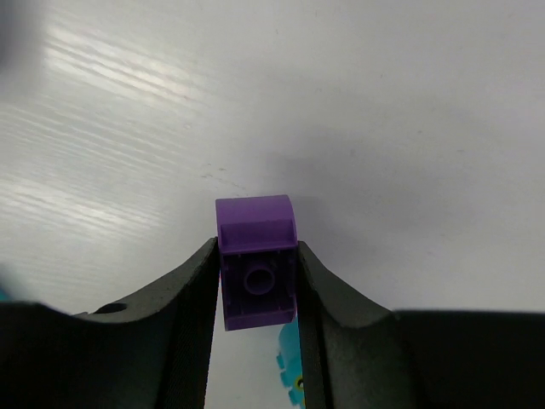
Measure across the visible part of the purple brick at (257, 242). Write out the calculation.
Physical size ≈ 5.3 cm
Opposite edges: (254, 197), (263, 326)
Size in the image = √((263 − 254)² + (326 − 197)²) = 129 px
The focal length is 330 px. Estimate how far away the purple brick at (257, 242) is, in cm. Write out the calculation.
Depth = focal length × physical size ÷ size in the image = 330 × 5.3 ÷ 129 = 13.6 cm
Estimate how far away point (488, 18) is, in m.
0.189
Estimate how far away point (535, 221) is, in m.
0.225
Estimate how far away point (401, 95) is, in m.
0.194
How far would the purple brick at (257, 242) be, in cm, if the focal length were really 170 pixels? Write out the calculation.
Depth = focal length × physical size ÷ size in the image = 170 × 5.3 ÷ 129 = 7.0 cm
